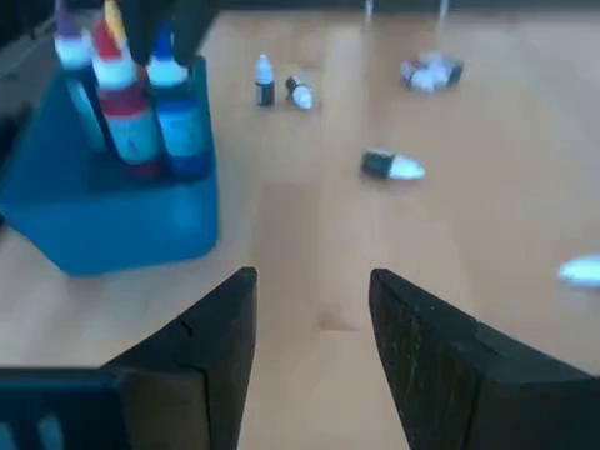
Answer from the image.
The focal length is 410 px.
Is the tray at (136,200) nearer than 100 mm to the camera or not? No
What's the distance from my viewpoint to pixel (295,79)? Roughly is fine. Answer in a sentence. The depth is 408 mm.
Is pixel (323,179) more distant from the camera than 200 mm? Yes
